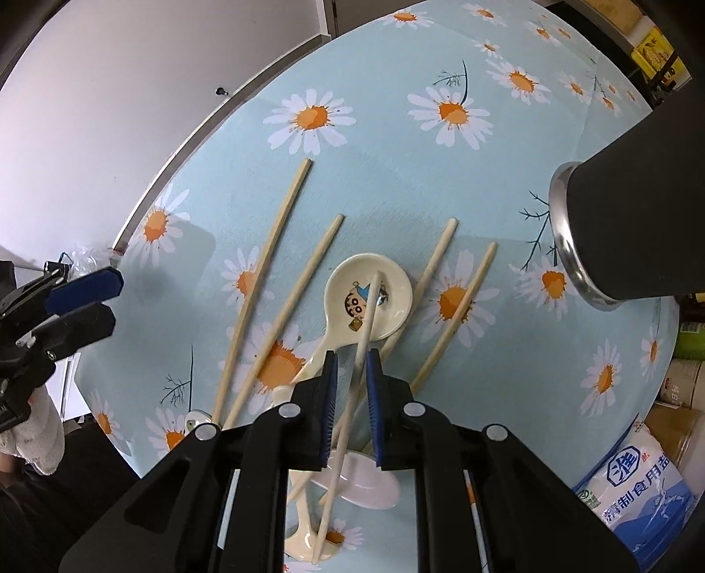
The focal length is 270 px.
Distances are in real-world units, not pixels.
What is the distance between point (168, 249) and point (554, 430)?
29.6cm

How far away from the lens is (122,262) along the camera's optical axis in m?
0.153

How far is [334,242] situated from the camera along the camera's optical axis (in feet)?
0.481

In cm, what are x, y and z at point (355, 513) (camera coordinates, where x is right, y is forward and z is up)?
(0.4, 13.5, -14.5)

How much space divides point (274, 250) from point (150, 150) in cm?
133.9

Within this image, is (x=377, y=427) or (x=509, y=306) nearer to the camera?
(x=377, y=427)

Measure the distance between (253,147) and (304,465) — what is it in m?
0.178

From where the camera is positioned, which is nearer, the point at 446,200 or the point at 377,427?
the point at 377,427

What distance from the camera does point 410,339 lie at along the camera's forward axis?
14.2 cm

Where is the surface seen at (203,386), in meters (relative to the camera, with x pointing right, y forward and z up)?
(-0.091, 0.144, -0.059)

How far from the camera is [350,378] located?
0.443 feet

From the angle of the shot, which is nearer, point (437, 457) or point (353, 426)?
point (437, 457)

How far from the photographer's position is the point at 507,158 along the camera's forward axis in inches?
5.76

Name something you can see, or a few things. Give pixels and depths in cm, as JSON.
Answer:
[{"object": "cream cartoon-printed ceramic spoon", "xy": [350, 299], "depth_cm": 13.9}]

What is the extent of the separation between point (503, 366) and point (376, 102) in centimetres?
19.0

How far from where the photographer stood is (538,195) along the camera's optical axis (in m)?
0.144

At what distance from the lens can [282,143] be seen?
0.153m

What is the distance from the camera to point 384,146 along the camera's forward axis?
0.150 metres
